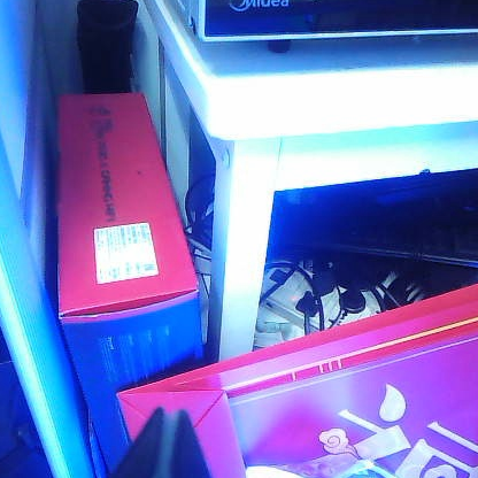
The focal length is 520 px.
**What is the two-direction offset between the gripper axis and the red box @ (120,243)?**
The sideways and vertical offset from the gripper's axis to the red box @ (120,243) is 3.2 inches to the left and 6.6 inches down.

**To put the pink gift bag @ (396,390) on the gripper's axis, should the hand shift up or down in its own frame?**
In the gripper frame, the vertical direction toward the pink gift bag @ (396,390) is down.

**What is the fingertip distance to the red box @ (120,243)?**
The distance from the fingertips to the red box is 14.4 inches.

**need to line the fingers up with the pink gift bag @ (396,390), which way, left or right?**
To bring the tool in line with the pink gift bag, nudge it right.

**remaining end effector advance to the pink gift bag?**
Depth-wise, along the approach, the pink gift bag lies in front of the fingers by 10.7 inches.

